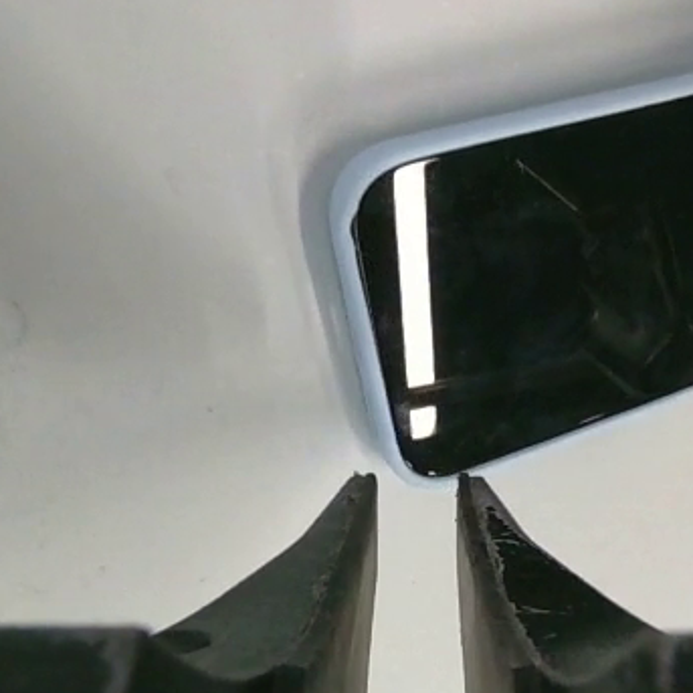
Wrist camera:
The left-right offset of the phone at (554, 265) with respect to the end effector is 3.1 cm to the right.
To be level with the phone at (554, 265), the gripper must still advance 4.6 cm.
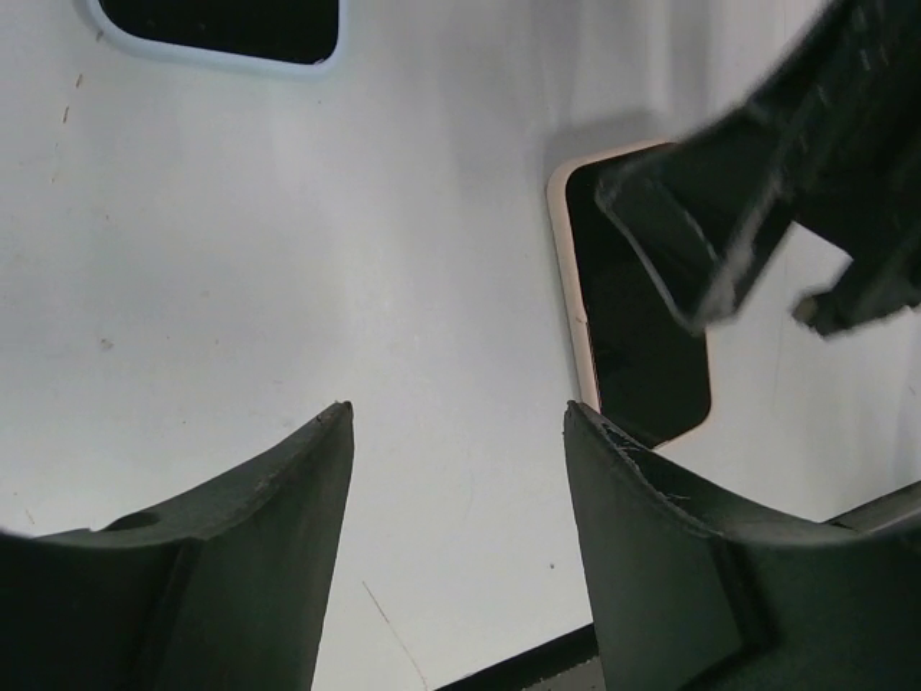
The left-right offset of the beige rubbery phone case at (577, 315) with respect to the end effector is 5.6 cm to the right.
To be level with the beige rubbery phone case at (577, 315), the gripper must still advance 9.1 cm.
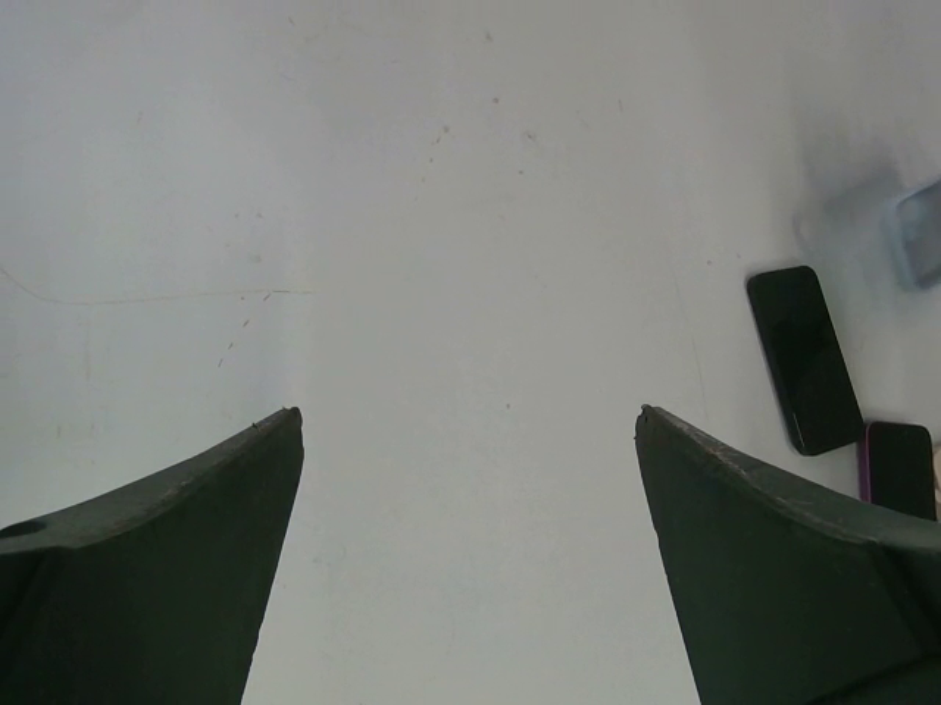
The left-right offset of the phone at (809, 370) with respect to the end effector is 26.7 cm to the right.
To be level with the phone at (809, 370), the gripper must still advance 18.8 cm.
